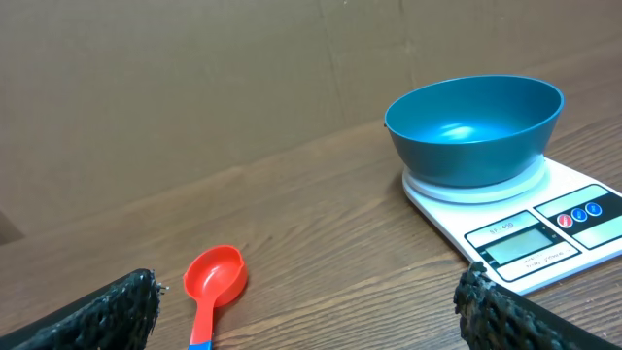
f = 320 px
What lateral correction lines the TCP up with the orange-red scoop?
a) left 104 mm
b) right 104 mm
a) left 104 mm
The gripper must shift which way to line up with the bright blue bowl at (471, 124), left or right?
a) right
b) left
a) right
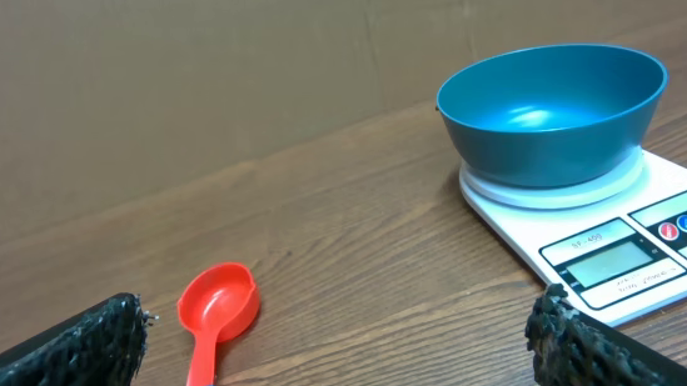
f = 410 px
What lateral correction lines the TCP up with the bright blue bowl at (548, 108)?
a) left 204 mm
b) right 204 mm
b) right 204 mm
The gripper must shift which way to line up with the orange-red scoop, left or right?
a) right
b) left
b) left
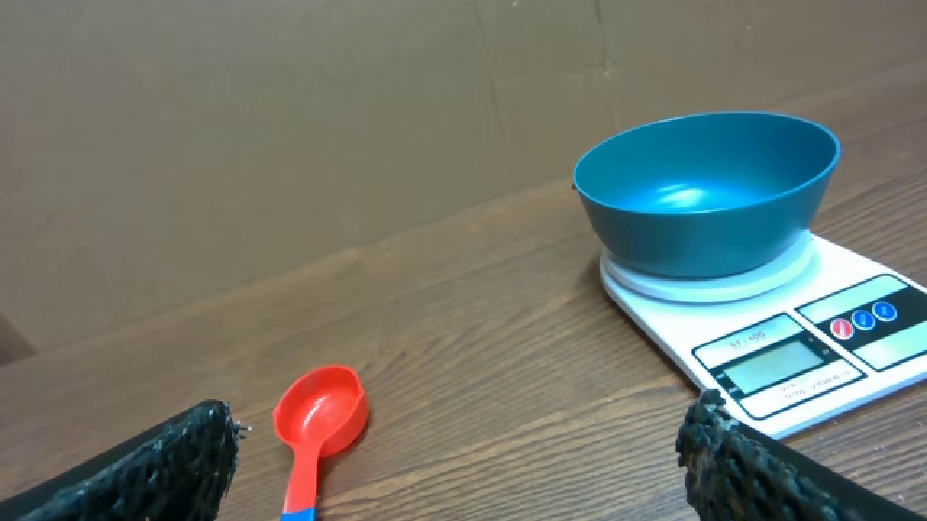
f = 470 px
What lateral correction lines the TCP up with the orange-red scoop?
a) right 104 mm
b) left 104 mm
b) left 104 mm
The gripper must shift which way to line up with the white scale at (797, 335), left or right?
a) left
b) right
b) right
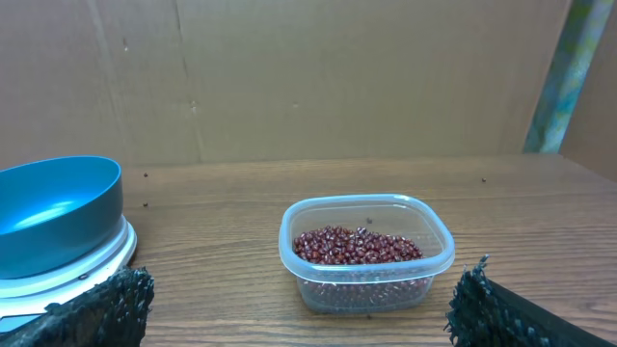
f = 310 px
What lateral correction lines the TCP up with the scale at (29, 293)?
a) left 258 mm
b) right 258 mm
a) left 258 mm
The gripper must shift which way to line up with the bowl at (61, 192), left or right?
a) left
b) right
a) left
